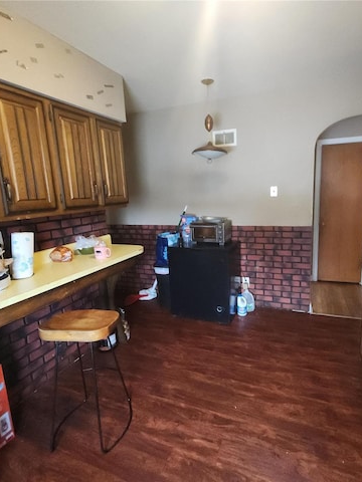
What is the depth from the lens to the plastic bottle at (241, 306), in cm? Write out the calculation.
Opposite edges: (241, 294), (242, 316)
Real size across the view ≈ 25.9 cm
Apparent size = √((242 − 241)² + (316 − 294)²) = 22 px
Focal length ≈ 260 px
Distance from the camera = focal length × real size ÷ apparent size = 260 × 25.9 ÷ 22 = 306.1 cm
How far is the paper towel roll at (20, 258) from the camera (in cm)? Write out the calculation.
Opposite edges: (22, 232), (22, 279)
Real size across the view ≈ 28.0 cm
Apparent size = 279 − 232 = 47 px
Distance from the camera = focal length × real size ÷ apparent size = 260 × 28.0 ÷ 47 = 154.9 cm
